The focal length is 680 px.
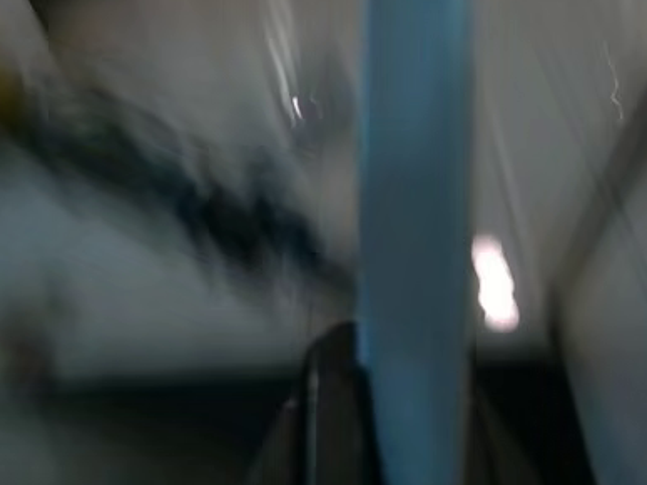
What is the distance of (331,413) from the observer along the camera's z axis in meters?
0.08

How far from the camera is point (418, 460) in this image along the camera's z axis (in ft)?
0.23

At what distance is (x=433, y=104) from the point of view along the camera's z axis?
0.08 m

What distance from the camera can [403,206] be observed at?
0.08 metres

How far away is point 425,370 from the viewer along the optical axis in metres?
0.07

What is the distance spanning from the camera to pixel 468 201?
72 millimetres
